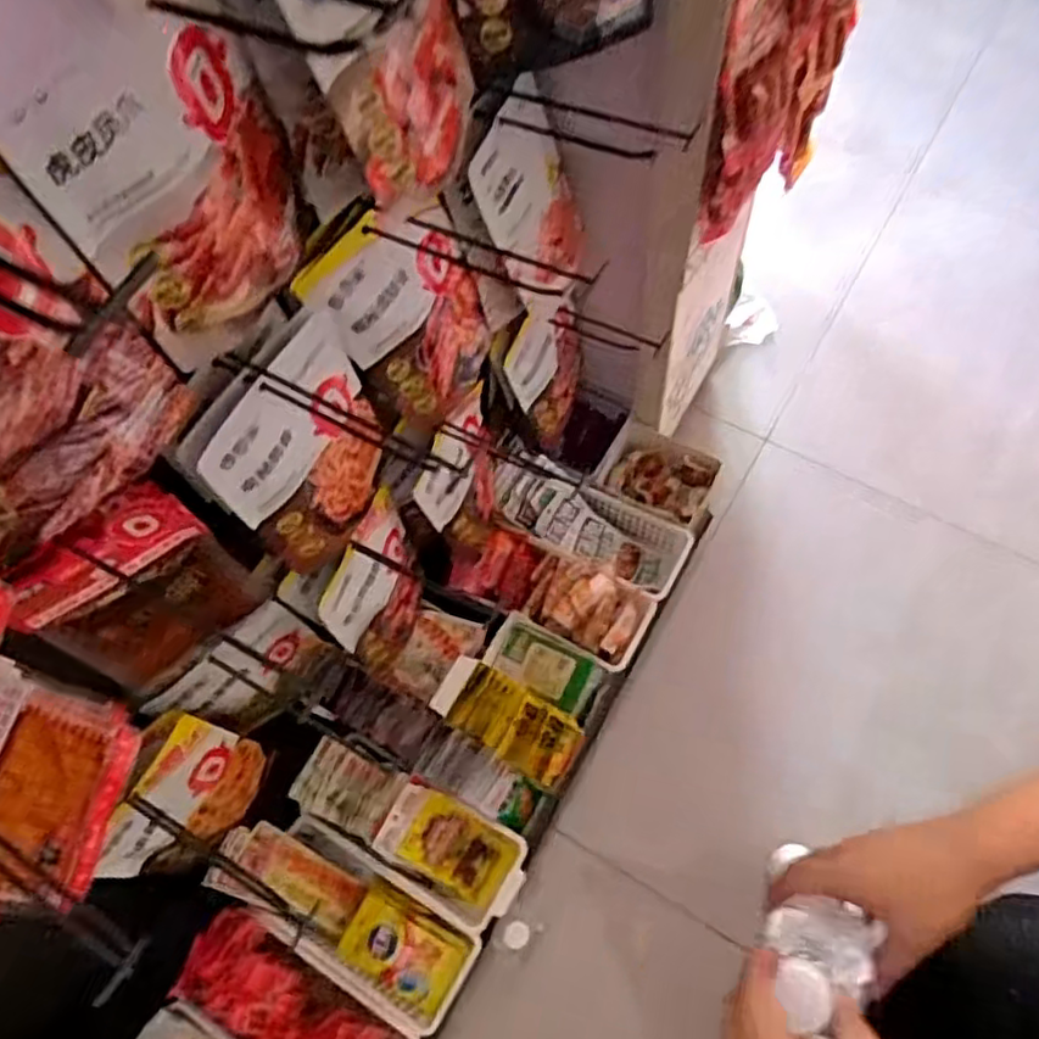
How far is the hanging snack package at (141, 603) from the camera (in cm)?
69.0
